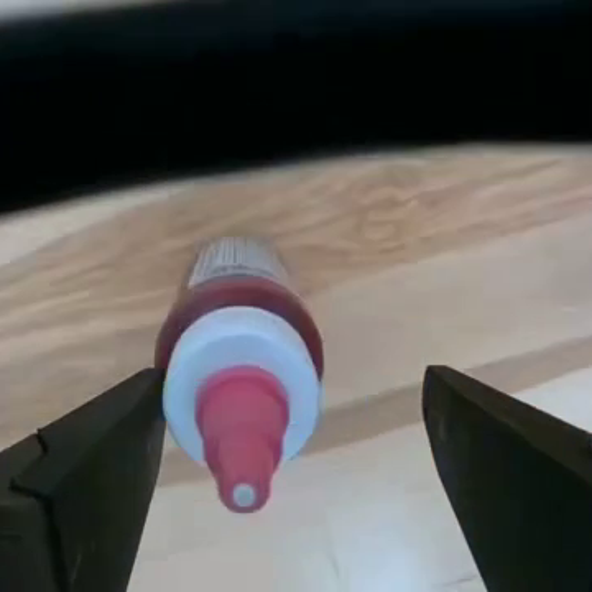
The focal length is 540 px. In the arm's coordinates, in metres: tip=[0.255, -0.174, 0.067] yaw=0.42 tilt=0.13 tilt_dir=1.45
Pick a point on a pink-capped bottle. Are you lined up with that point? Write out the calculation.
Pink-capped bottle: pixel (237, 346)
Going straight down, the gripper lands at: (299, 394)
Offset right in the image ≈ -0.014 m
Offset up in the image ≈ 0.016 m
Image right, in the arm's axes = (cos(yaw), sin(yaw)) = (cos(0.42), sin(0.42)) = (0.913, 0.408)
Image up, in the arm's axes = (-sin(yaw), cos(yaw)) = (-0.408, 0.913)
Move = offset right × image right + offset up × image up = -0.014 × (0.913, 0.408) + 0.016 × (-0.408, 0.913) = (-0.019, 0.009) m
Target = tip + move = (0.255, -0.174) + (-0.019, 0.009) = (0.236, -0.165) m
Length of the move = √((-0.019)² + 0.009²) = 0.021 m
Lined up (within 0.02 m)? 0.021 ≥ 0.02, so no
